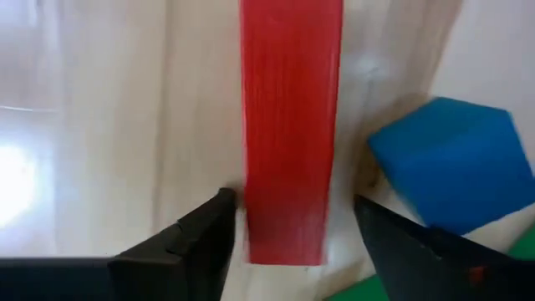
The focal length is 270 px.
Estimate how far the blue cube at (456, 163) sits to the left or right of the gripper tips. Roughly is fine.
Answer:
right: 4 centimetres
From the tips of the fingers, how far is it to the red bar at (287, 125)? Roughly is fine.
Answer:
approx. 4 centimetres
